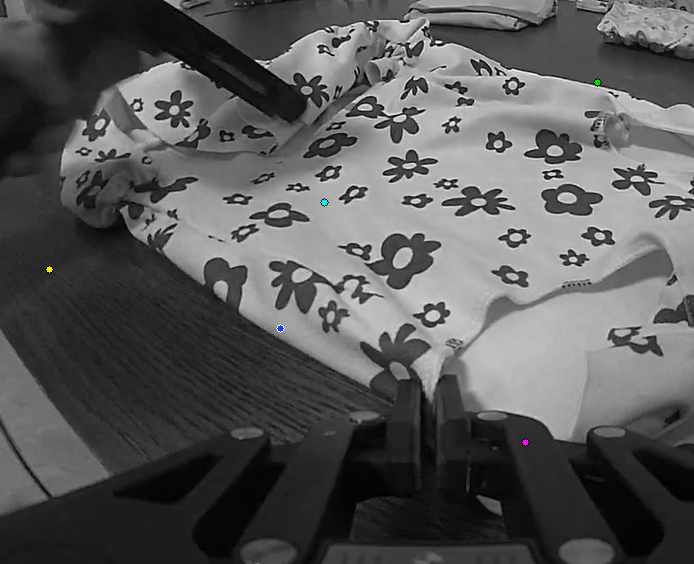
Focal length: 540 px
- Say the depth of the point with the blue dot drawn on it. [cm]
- 19.4 centimetres from the camera.
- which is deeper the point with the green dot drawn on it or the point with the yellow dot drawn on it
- The point with the green dot drawn on it, I'd say.
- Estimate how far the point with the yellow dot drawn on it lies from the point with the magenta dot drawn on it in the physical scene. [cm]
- 27.4 centimetres or so.
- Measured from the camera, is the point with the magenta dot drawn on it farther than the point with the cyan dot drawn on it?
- no
